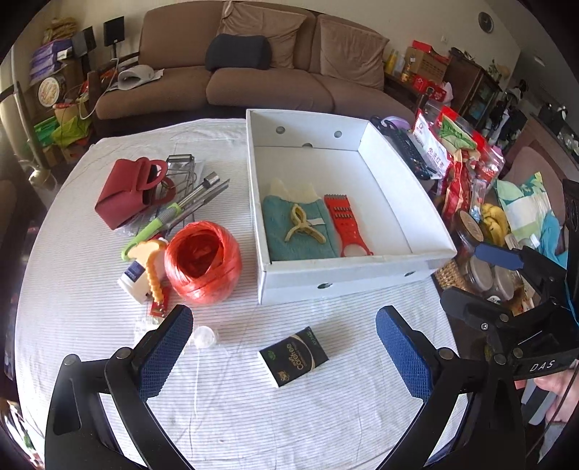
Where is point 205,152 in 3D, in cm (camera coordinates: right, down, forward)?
(-18.8, -20.8, 47.8)

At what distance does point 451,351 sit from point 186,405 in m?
0.287

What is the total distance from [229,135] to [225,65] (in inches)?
34.90

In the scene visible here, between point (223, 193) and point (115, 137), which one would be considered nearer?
point (223, 193)

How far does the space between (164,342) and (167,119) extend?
1132mm

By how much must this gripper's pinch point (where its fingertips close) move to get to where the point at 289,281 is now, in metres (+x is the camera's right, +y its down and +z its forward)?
(0.006, 0.012, 0.118)

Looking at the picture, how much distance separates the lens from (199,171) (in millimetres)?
418

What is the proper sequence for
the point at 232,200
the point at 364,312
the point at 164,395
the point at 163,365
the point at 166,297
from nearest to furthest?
the point at 163,365 < the point at 164,395 < the point at 166,297 < the point at 364,312 < the point at 232,200

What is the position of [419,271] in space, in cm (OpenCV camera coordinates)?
(22.1, 5.2, 31.6)

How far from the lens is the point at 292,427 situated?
20.9cm

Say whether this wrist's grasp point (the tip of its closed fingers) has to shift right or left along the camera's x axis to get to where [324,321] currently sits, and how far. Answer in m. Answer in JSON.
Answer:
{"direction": "right", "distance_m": 0.057}

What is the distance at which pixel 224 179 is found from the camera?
17.07 inches

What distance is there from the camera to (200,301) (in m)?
0.234

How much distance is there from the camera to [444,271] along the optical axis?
1.130ft

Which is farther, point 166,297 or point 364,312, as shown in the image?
point 364,312

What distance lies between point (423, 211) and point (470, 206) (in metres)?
0.182

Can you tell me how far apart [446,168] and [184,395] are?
63.5cm

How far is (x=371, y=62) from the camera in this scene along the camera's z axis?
3.757ft

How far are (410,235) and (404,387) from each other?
0.288 metres

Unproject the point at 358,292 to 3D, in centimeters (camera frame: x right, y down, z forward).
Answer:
(11.8, 8.5, 34.0)

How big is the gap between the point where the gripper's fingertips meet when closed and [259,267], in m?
0.125

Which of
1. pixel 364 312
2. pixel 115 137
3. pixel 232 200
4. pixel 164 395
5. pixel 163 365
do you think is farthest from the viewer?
pixel 115 137

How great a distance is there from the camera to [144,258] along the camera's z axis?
0.793 feet

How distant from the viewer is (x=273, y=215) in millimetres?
363

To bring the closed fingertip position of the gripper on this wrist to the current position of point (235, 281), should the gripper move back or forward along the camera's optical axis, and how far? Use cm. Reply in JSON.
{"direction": "forward", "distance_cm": 12.6}

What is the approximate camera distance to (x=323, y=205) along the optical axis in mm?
405

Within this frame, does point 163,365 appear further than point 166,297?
No
